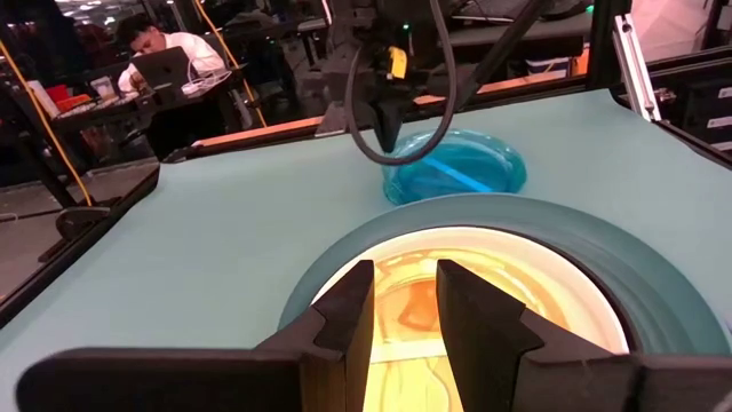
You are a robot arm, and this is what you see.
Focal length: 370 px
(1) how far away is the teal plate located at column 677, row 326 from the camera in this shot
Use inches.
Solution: The depth is 8.2 inches.
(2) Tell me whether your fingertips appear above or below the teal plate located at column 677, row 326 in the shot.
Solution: In the shot, the fingertips are above the teal plate located at column 677, row 326.
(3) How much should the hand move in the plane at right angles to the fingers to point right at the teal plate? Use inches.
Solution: About 6.5 inches right and 3.1 inches down.
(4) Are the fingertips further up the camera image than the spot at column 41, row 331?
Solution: Yes.
